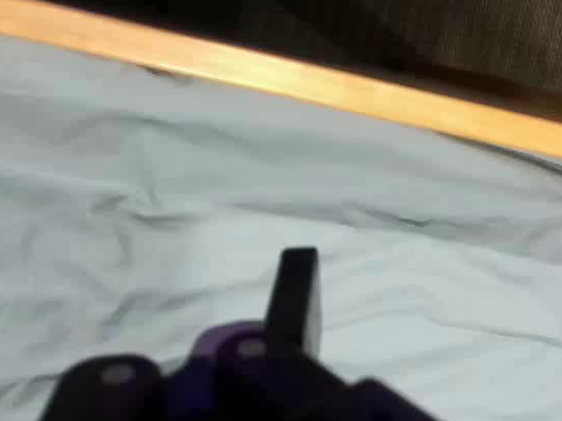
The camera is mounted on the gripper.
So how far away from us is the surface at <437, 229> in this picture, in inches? 23.8 in
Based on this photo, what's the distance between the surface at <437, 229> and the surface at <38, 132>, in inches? 12.1 in
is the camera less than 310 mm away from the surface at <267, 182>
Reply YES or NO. NO
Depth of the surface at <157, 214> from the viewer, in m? 0.581 m
